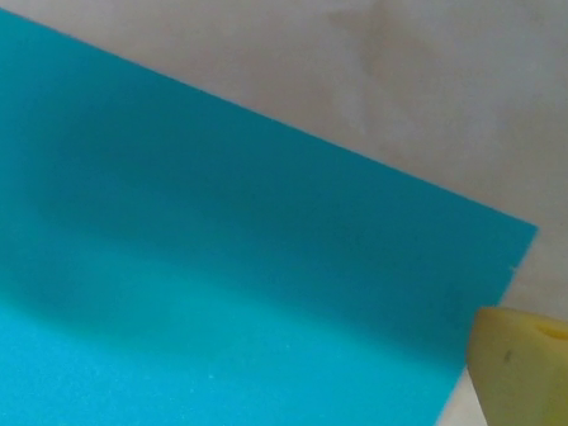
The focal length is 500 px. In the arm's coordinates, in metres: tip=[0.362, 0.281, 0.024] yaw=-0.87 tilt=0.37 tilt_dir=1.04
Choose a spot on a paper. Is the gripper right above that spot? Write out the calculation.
Paper: at (132, 268)
Spot straight below the gripper: (231, 303)
Gap right in the picture ≈ -0.022 m
Gap up in the picture ≈ 0.007 m
Picture right, in the arm's axes = (cos(yaw), sin(yaw)) = (cos(-0.87), sin(-0.87)) = (0.645, -0.764)
Picture up, in the arm's axes = (-sin(yaw), cos(yaw)) = (0.764, 0.645)
Move = gap right × picture right + gap up × picture up = -0.022 × (0.645, -0.764) + 0.007 × (0.764, 0.645) = (-0.009, 0.021) m
New position = tip + move = (0.362, 0.281) + (-0.009, 0.021) = (0.353, 0.302) m
Length of the move = √((-0.009)² + 0.021²) = 0.023 m
Lined up (within 0.02 m)? 0.023 ≥ 0.02, so no
